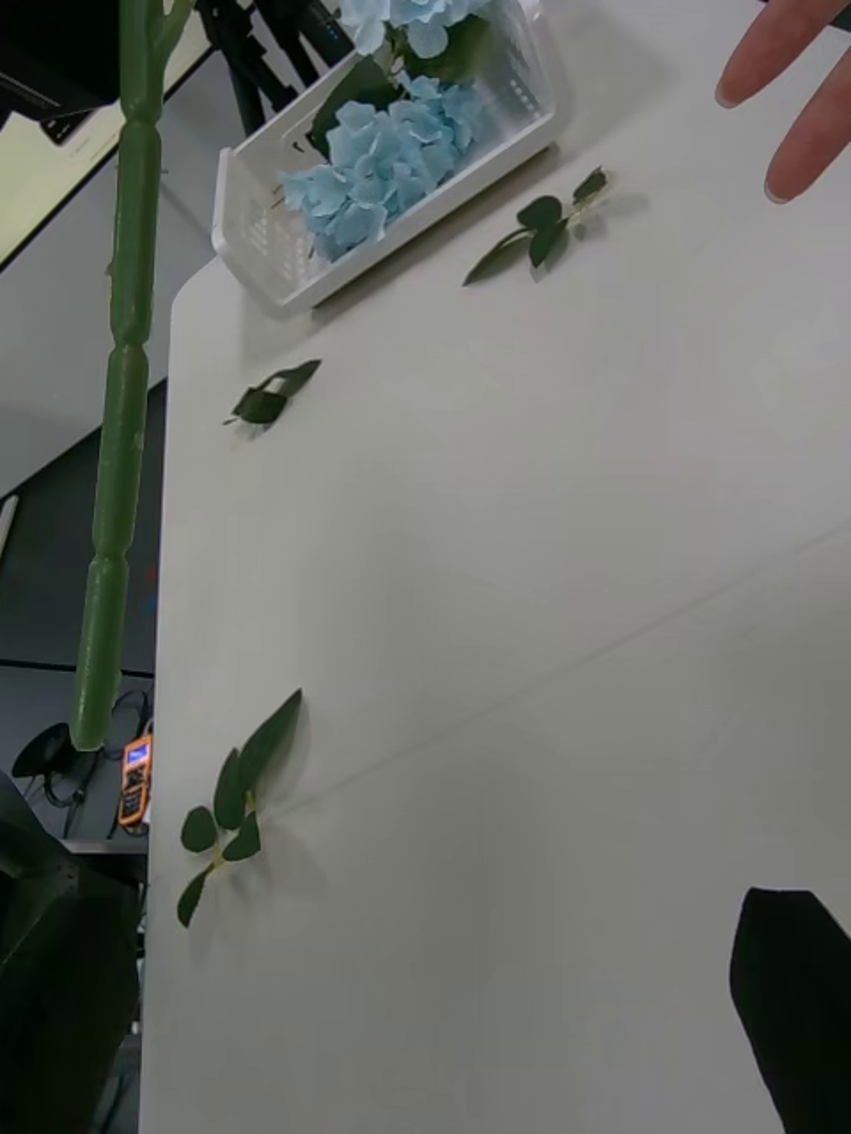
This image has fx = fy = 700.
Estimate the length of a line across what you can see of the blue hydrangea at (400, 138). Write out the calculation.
True span: about 21.4 cm
Opposite edges: (304, 219), (461, 87)
Span in the image = sqrt((461 - 304)^2 + (219 - 87)^2) = 205 px
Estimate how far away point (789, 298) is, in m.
0.434
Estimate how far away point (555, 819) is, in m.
0.351
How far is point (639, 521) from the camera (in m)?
0.412
